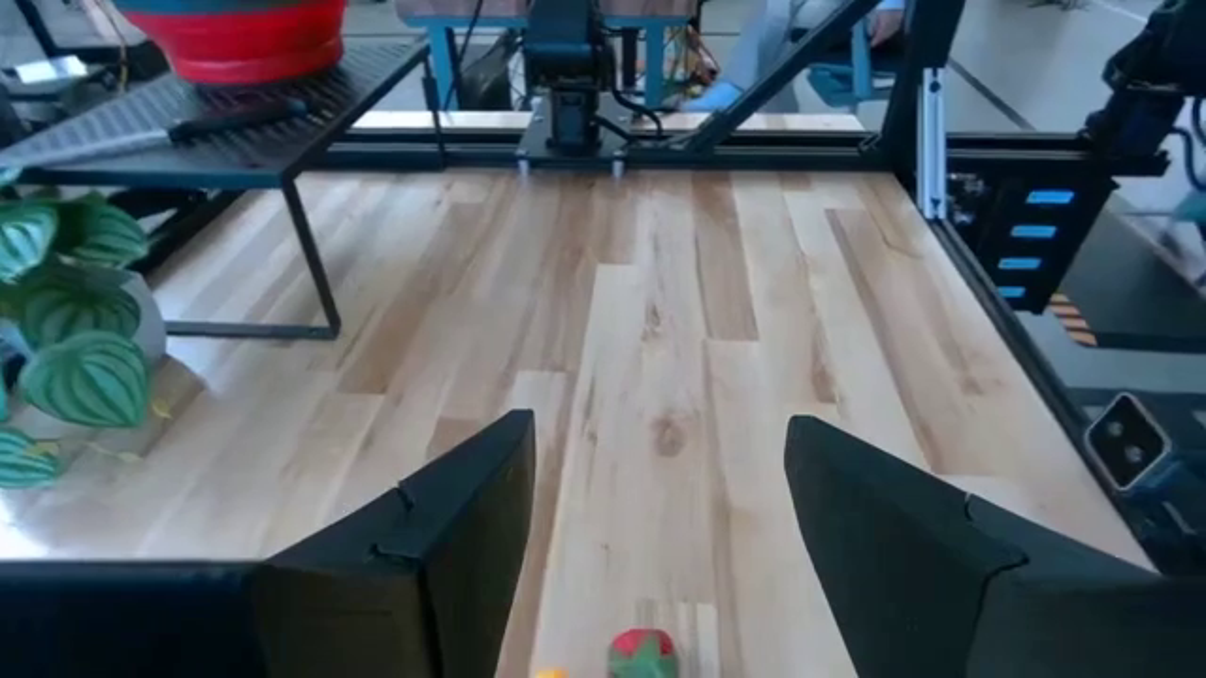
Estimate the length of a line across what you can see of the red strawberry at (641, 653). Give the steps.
Physical span ~ 3.0 cm
Opposite edges: (609, 653), (675, 653)
Span in the image = 675 - 609 = 66 px
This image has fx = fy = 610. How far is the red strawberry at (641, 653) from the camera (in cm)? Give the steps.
Depth = focal length * physical span / span in the image = 610 * 3.0 / 66 = 27.7 cm
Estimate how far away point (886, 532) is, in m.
0.07
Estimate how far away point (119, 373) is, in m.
0.35
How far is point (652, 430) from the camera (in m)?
0.40
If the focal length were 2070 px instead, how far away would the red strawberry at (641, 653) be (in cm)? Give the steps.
Depth = focal length * physical span / span in the image = 2070 * 3.0 / 66 = 94.1 cm
